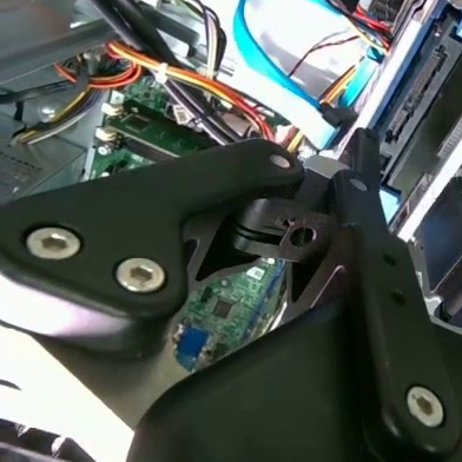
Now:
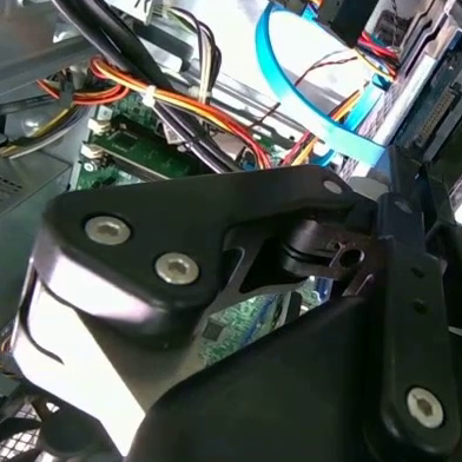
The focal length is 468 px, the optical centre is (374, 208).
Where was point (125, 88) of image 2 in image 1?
[137, 71]
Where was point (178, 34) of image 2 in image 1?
[185, 21]
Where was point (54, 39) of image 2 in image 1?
[71, 25]
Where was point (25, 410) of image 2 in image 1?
hidden
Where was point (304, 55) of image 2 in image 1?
[304, 38]
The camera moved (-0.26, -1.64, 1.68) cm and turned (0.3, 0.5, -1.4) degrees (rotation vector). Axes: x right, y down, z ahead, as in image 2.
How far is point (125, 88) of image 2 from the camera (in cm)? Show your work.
Same point in image 1: (137, 71)
Lens distortion: small
Corrected for the turn = (137, 71) rotated by (-0.3, -0.5, 1.4) degrees = (136, 67)
Shift in y = 67 - 88 = -21 px
Pixels from centre = 67 - 208 = -141 px
Depth = (focal length * move down - pixels from centre * move ahead) / shift = (468 * (-1.64) - (-141) * 1.68) / (-21) = (-767.52 - (-236.88)) / (-21) = -530.64 / (-21) = 25.3 cm
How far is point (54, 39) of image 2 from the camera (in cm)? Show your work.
Same point in image 1: (71, 25)
Lens distortion: too large to triangulate
Depth: about 22.4 cm
